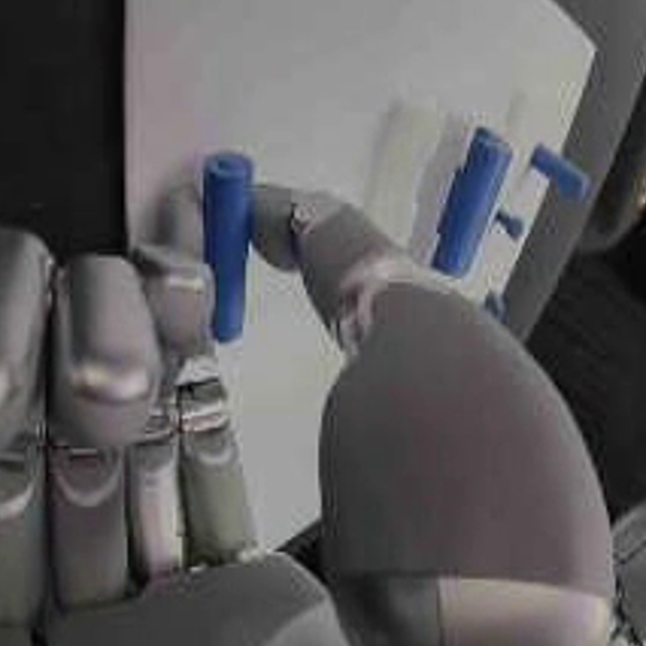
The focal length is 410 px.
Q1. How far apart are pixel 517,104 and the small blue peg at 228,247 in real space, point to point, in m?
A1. 0.206 m

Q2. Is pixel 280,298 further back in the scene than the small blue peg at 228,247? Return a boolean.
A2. true

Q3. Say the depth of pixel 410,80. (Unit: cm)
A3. 15.6 cm

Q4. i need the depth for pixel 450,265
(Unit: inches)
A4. 8.0 in

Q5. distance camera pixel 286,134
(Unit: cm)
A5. 13.1 cm

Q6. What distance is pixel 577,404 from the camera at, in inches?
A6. 54.2 in

